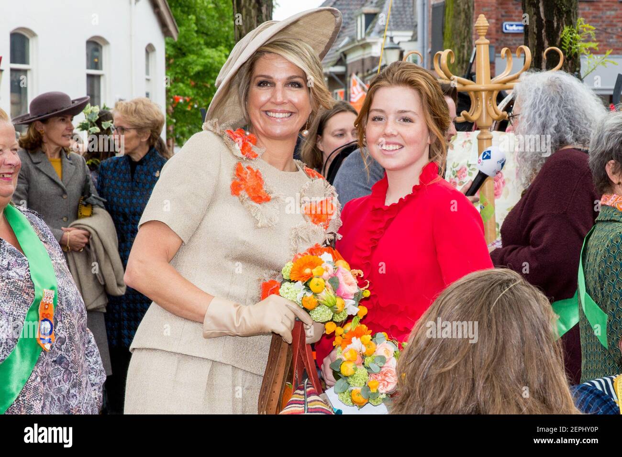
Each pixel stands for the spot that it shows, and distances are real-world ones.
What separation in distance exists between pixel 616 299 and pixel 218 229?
1.49 metres

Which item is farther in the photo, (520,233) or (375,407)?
(520,233)

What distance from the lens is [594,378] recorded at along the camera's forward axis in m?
3.04

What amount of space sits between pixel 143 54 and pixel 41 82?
18.4ft

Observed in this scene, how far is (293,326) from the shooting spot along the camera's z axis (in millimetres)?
2543

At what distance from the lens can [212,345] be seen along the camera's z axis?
2699mm

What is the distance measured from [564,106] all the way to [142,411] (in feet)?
8.78

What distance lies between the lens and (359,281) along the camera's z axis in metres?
2.81

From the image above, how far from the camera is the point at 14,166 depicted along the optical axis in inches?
121

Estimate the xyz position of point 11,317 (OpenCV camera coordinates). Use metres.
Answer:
(-1.09, 0.32, 2.84)

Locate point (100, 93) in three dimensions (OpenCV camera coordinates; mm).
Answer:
(-4881, -3130, 18094)

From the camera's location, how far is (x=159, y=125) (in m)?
6.37

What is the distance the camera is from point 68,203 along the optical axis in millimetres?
5926

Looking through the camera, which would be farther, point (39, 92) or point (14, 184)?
point (39, 92)

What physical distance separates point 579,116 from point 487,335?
253 centimetres

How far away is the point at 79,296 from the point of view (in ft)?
10.7

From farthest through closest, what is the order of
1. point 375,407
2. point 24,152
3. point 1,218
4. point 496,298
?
point 24,152 > point 1,218 > point 375,407 > point 496,298

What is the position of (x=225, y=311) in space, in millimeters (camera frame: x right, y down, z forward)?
(-278, 270, 2545)

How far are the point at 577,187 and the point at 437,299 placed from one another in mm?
1988

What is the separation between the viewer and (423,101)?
290cm

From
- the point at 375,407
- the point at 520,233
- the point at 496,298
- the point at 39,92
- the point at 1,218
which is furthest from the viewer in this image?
the point at 39,92

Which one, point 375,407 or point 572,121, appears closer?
point 375,407

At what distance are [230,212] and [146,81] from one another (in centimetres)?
2009
